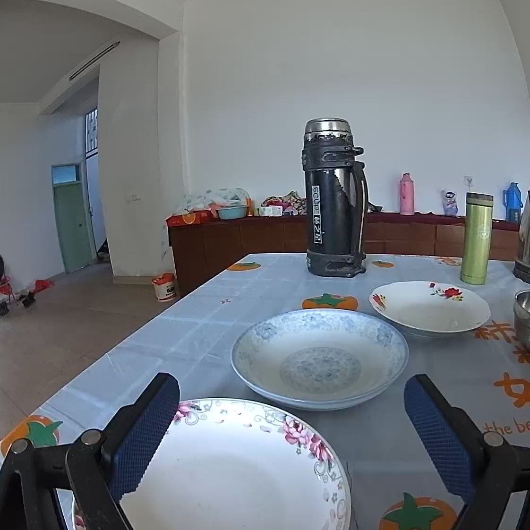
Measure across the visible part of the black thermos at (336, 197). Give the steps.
Actual size ≈ 12.6 cm
Edges: (305, 199), (368, 196)
Size in the image = sqrt((368 - 305)^2 + (199 - 196)^2) = 63 px
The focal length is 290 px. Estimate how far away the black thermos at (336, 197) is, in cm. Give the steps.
Distance = focal length * actual size / size in the image = 290 * 12.6 / 63 = 58.0 cm
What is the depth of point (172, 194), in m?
2.90
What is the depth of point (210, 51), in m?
2.27
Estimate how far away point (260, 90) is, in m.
2.33
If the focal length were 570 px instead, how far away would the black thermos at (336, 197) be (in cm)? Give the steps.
Distance = focal length * actual size / size in the image = 570 * 12.6 / 63 = 114.0 cm
